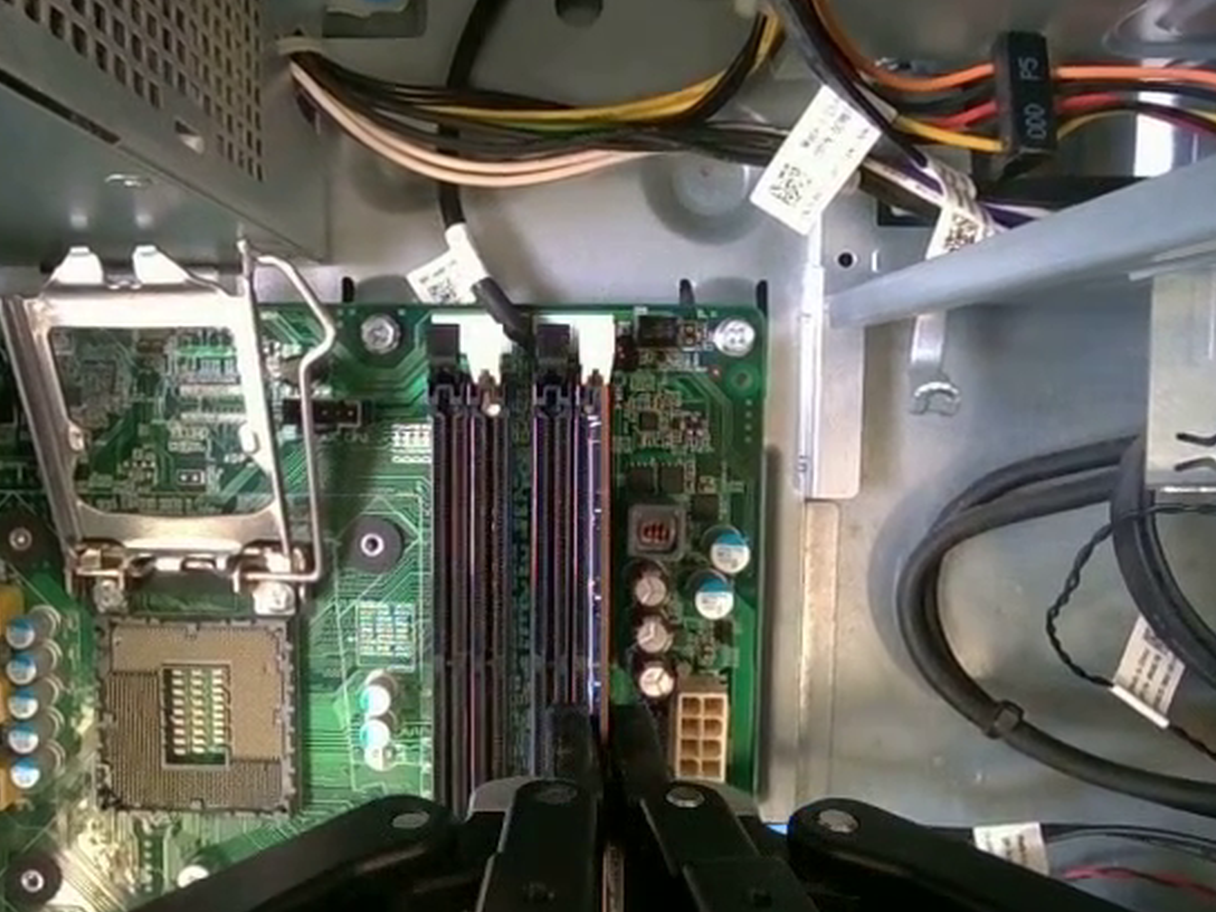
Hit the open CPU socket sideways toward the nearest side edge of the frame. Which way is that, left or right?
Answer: left
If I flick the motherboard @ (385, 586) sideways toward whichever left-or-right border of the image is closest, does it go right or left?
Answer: left
